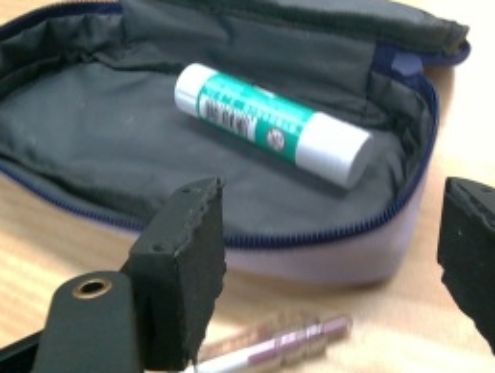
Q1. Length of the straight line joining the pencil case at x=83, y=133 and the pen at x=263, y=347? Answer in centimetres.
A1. 13.9

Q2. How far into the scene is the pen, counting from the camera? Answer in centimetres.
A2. 15.1

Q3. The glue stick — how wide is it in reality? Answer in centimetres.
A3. 2.4

